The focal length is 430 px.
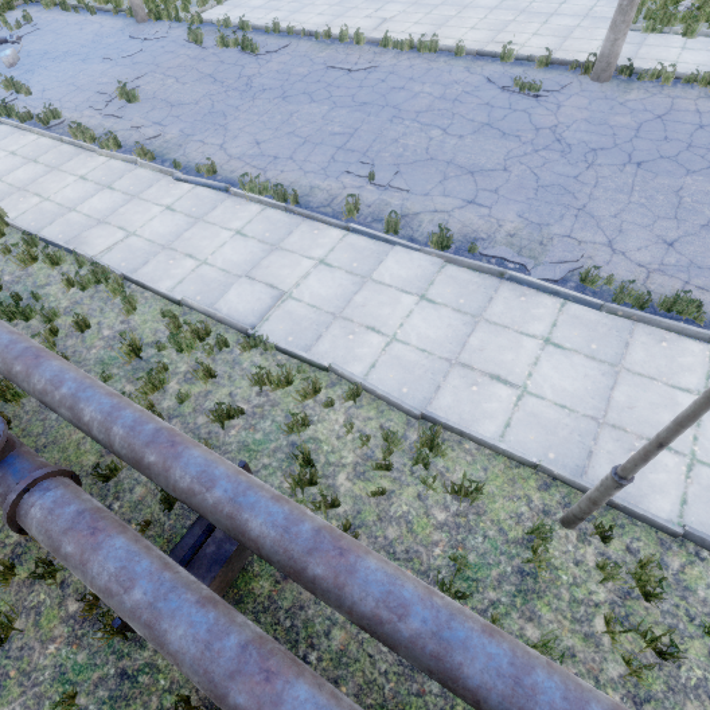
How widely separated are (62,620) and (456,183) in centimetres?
970

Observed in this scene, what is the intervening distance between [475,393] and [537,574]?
2.34 meters

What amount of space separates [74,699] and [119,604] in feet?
5.26

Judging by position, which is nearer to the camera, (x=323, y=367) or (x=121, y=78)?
(x=323, y=367)

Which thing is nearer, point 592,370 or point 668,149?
point 592,370

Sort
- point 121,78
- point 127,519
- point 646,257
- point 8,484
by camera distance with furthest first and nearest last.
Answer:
1. point 121,78
2. point 646,257
3. point 127,519
4. point 8,484

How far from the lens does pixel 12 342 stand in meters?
5.21

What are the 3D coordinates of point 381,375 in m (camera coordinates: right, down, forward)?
(0.36, 0.32, 6.27)

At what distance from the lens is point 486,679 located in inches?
117

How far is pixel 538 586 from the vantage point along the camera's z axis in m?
4.47

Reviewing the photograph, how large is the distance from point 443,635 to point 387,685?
138cm

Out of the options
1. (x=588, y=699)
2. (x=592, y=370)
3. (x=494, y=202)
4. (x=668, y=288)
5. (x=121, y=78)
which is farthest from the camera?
(x=121, y=78)

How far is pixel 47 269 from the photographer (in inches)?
321

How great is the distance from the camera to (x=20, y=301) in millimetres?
7611

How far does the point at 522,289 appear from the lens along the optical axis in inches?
286

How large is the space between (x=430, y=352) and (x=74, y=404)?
4.70 m

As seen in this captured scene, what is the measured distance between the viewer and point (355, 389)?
588 cm

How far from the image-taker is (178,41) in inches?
640

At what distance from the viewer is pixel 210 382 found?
630 cm

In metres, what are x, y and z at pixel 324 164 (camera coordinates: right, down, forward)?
(-0.72, -4.30, 10.11)

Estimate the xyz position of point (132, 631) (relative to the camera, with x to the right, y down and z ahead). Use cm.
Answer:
(-202, 251, 361)

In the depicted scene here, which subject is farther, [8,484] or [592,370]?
[592,370]

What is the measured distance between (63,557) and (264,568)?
6.51ft
